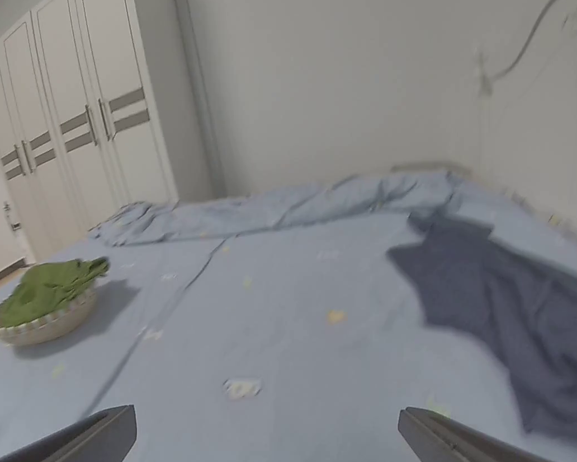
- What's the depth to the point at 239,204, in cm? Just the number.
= 112.8
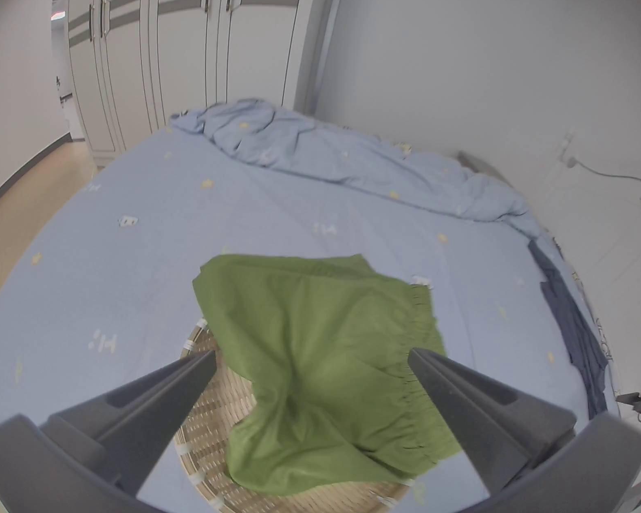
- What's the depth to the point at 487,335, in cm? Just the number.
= 35.0
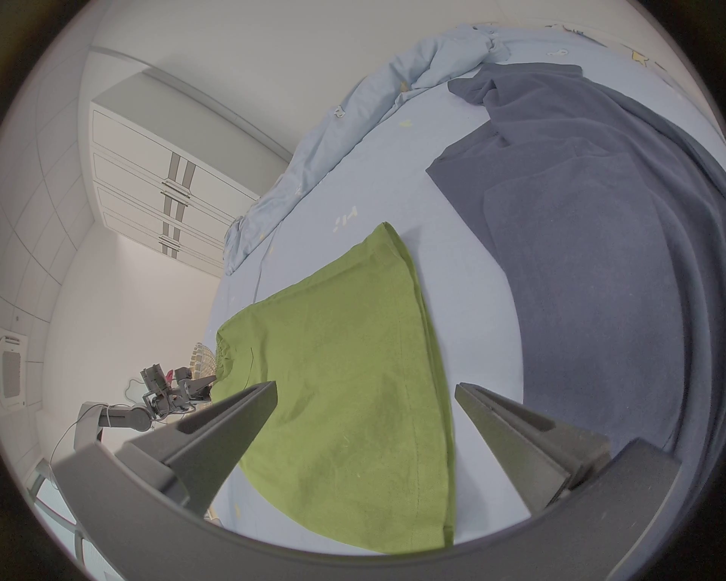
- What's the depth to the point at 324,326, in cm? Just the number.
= 21.6
